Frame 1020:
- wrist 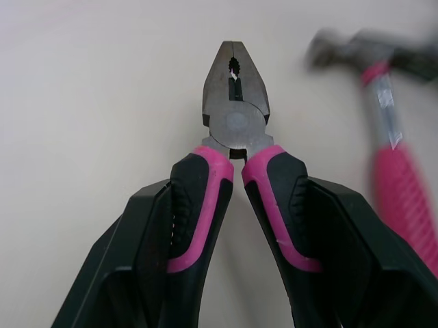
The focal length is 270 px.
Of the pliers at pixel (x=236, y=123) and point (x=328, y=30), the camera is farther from point (x=328, y=30).
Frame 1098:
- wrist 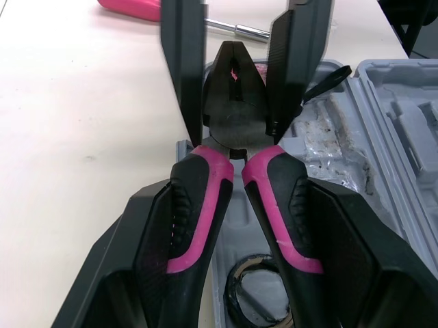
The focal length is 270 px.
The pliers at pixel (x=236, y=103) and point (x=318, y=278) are 69 mm apart.
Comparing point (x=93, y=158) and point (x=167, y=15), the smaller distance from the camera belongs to point (x=167, y=15).
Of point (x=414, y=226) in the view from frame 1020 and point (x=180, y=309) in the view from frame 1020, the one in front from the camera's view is point (x=180, y=309) in the view from frame 1020.
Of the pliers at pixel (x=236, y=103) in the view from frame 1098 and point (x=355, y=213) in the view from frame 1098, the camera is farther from the pliers at pixel (x=236, y=103) in the view from frame 1098.
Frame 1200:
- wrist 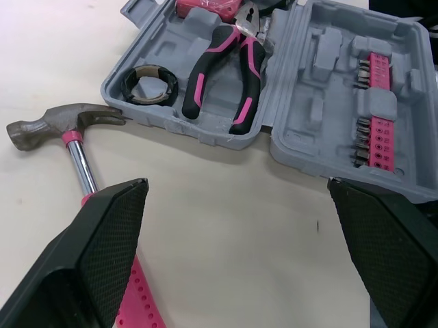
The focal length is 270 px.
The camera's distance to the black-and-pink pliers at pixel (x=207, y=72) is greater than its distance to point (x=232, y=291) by 61 mm.
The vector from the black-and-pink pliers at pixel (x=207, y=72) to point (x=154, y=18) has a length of 81 mm.
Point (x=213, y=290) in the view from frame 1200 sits 148 mm from the camera.
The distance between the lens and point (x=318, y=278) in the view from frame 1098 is 72 mm.
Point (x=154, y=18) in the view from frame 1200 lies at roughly 237 mm from the camera.
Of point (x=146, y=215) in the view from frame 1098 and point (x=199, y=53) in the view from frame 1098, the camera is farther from point (x=199, y=53) in the view from frame 1098.
